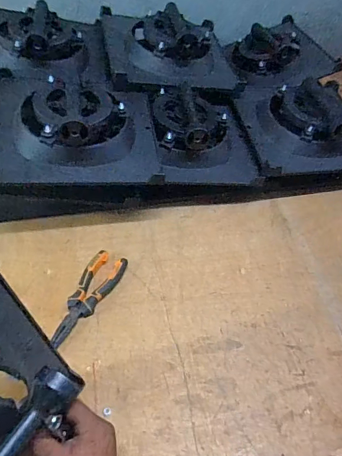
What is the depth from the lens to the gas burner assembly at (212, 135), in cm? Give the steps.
Edges: (154, 95), (259, 182)
True size parallel to the image plane ≈ 28.3 cm
Size in the image = √((259 - 154)² + (182 - 95)²) = 136 px
Focal length ≈ 380 px
Depth = focal length · true size / size in the image = 380 · 28.3 / 136 = 79.1 cm
